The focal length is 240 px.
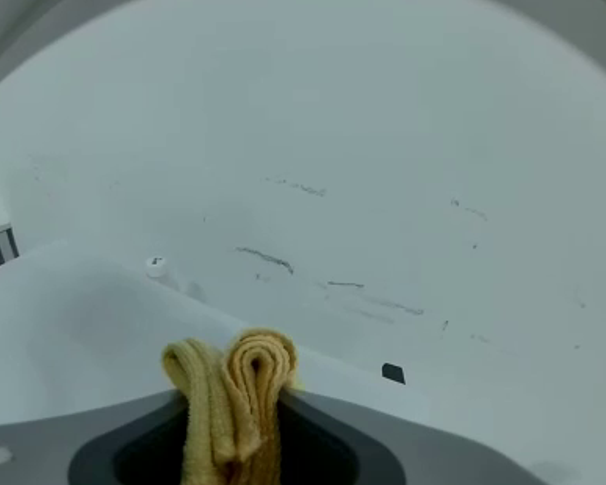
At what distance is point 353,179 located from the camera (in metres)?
0.251

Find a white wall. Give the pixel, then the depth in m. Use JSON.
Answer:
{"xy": [401, 147], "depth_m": 0.232}

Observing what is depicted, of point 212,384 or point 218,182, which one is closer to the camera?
point 212,384

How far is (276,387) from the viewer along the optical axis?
8.3 centimetres

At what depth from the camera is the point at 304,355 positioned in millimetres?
164

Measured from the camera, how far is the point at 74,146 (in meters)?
0.325

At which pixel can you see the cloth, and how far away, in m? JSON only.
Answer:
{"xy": [230, 385], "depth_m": 0.074}

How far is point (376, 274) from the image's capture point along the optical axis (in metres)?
0.274

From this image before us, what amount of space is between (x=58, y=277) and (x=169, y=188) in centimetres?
19.4

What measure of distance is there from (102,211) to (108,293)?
0.305m

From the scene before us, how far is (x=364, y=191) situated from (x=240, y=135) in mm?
151

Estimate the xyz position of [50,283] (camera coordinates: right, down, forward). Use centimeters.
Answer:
(-23.4, 3.1, 14.1)

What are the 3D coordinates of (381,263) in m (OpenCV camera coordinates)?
(0.088, 0.022, 0.269)

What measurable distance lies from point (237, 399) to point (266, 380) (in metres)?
0.015

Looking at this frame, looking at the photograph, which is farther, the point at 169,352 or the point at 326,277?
the point at 326,277

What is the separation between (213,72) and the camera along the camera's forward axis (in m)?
0.244

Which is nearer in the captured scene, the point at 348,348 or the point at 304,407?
the point at 304,407

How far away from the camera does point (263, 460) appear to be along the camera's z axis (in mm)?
67

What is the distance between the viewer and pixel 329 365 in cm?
16.3
